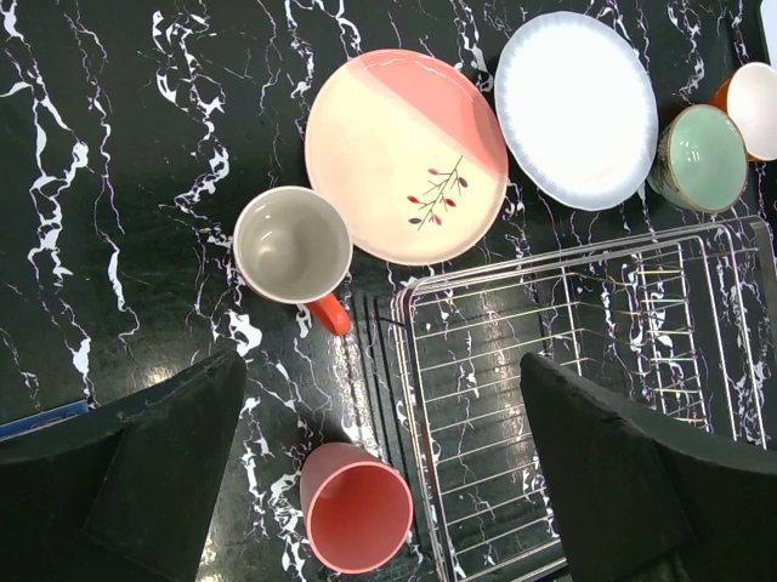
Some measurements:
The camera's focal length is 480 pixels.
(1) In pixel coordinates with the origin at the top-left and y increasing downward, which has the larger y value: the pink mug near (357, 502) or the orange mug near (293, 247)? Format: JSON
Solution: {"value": "the pink mug"}
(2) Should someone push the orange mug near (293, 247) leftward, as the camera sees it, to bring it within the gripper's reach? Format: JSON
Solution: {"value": "no"}
